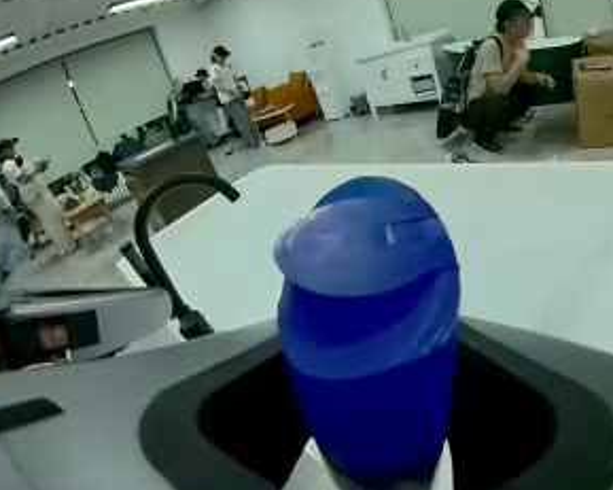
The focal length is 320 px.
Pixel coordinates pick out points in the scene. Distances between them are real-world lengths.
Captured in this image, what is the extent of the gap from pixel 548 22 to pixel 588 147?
5.997ft

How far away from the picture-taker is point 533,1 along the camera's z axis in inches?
76.02

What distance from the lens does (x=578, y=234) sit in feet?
1.422

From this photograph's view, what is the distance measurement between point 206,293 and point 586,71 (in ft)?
7.141

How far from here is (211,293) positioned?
0.817 metres

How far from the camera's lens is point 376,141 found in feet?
9.847

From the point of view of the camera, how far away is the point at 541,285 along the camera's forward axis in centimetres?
40.5

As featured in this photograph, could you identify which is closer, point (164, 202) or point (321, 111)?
point (164, 202)

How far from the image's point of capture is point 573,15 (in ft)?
5.955

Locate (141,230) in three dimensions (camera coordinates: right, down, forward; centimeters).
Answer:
(-28.8, -1.7, 55.8)

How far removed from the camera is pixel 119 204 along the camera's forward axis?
196.82 inches

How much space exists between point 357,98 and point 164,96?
13.170ft

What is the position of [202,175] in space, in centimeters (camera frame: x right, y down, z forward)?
(-18.7, -11.8, 56.7)

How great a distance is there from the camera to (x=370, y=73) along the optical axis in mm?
3288

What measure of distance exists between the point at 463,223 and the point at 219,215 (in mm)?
946

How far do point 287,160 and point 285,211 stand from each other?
8.363 feet

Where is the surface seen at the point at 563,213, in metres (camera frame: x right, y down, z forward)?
(0.486, -0.040, 0.491)

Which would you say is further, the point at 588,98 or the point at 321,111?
the point at 321,111

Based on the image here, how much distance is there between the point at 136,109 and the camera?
5.596 m

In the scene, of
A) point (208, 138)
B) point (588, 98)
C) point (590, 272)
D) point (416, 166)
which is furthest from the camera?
point (208, 138)

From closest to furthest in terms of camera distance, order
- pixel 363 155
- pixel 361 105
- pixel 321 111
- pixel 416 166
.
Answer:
pixel 416 166
pixel 363 155
pixel 361 105
pixel 321 111

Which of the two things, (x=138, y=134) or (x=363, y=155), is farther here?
(x=138, y=134)

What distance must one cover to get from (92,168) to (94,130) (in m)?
0.730
